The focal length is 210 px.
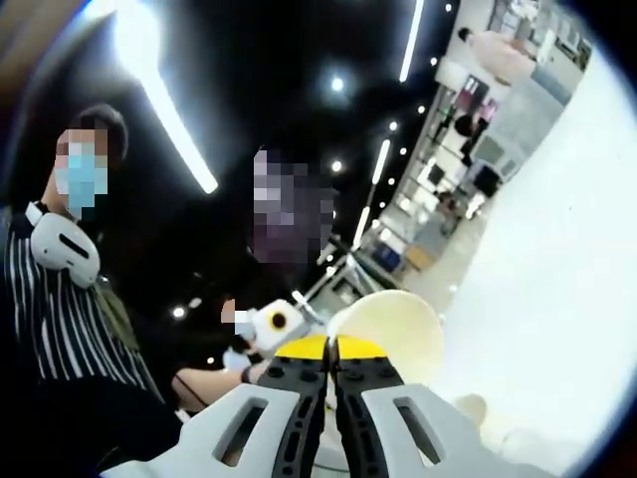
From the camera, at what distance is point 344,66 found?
85.02 inches

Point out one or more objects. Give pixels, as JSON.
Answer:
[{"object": "table", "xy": [558, 249]}, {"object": "standing cup", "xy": [468, 405]}, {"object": "striped shirt", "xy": [70, 328]}]

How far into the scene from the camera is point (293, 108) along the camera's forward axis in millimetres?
2192

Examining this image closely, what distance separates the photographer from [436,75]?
129.66 inches

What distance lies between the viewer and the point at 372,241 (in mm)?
6137

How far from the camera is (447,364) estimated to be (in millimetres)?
384

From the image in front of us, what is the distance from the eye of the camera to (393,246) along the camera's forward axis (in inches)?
226.43

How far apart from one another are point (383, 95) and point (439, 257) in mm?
3835

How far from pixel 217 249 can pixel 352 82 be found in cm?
315.9

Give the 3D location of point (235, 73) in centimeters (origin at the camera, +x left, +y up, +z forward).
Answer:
(91.2, 164.9, 140.8)

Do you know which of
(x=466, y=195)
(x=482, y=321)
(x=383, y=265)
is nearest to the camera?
(x=482, y=321)

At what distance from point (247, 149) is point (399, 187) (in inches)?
184.98

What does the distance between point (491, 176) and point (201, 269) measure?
532.6 centimetres

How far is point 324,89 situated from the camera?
2.276 metres

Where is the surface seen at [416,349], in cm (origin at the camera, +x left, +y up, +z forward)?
(-6.3, -7.7, 13.0)

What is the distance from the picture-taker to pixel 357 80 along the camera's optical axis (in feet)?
8.121

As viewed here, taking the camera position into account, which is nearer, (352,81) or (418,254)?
(352,81)

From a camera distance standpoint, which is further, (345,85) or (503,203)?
(345,85)
